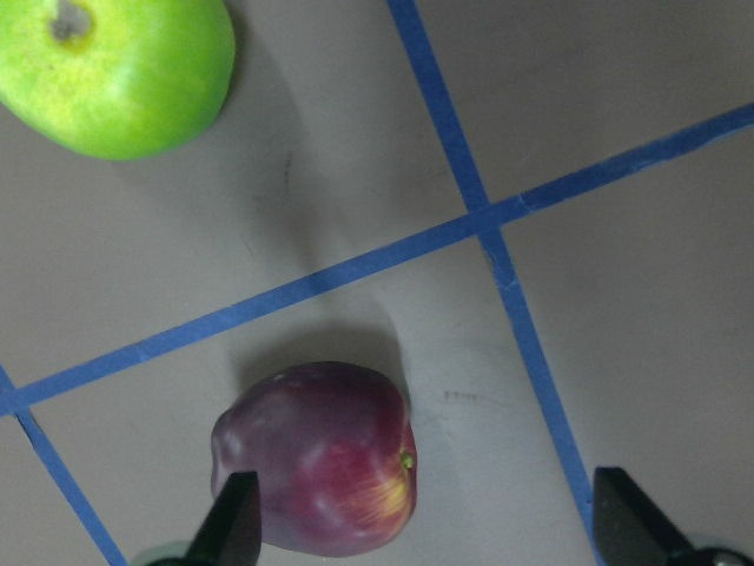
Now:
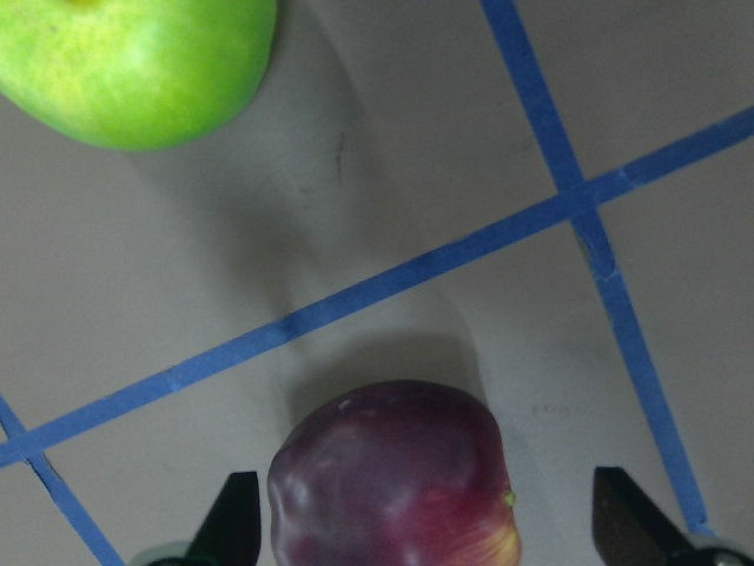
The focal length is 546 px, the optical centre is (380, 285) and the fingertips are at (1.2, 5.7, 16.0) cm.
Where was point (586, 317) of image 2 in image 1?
[490, 319]
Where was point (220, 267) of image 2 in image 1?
[186, 258]
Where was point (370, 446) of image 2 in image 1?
[293, 410]
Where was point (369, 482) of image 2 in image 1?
[289, 438]
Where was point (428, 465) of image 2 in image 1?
[337, 426]
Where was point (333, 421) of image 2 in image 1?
[267, 390]
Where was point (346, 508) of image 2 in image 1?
[270, 458]
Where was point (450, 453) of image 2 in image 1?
[356, 417]
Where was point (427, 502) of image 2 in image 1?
[332, 454]
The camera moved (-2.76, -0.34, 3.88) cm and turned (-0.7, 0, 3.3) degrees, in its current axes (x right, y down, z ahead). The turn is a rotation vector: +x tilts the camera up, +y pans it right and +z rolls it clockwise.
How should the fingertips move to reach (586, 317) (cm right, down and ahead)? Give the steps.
Match in image 1: (490, 319)
Lens distortion: small
Corrected for the turn = (490, 319) rotated by (0.7, 0, -3.3) degrees = (492, 306)
Shift in x = 492 − 586 = -94 px
Pixels from centre = 492 − 380 = 112 px
Depth = (focal length × move right − pixels from centre × move ahead) ÷ shift = (546 × (-2.76) − 112 × 3.88) ÷ (-94) = (-1506.96 − 434.56) ÷ (-94) = -1941.52 ÷ (-94) = 20.7 cm
Right of the camera = (x − centre x) × depth ÷ focal length = (586 − 380) × 20.7 ÷ 546 = 7.8 cm
Down from the camera = (y − centre y) × depth ÷ focal length = (317 − 285) × 20.7 ÷ 546 = 1.2 cm
From the fingertips = (right, down, depth) − fingertips = (7.8, 1.2, 20.7) − (1.2, 5.7, 16.0) = (6.6, -4.5, 4.7) cm
Would the fingertips close on that exact spot? no
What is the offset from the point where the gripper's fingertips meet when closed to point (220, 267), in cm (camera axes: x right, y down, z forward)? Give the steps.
Match in image 1: (186, 258)
Lens distortion: small
Corrected for the turn = (186, 258) rotated by (0.7, 0, -3.3) degrees = (184, 263)
Shift in x = 184 − 220 = -36 px
Pixels from centre = 184 − 380 = -196 px
Depth = (focal length × move right − pixels from centre × move ahead) ÷ shift = (546 × (-2.76) − (-196) × 3.88) ÷ (-36) = (-1506.96 − (-760.48)) ÷ (-36) = -746.48 ÷ (-36) = 20.7 cm
Right of the camera = (x − centre x) × depth ÷ focal length = (220 − 380) × 20.7 ÷ 546 = -6.1 cm
Down from the camera = (y − centre y) × depth ÷ focal length = (267 − 285) × 20.7 ÷ 546 = -0.7 cm
From the fingertips = (right, down, depth) − fingertips = (-6.1, -0.7, 20.7) − (1.2, 5.7, 16.0) = (-7.3, -6.4, 4.7) cm
Would the fingertips close on that exact spot? no
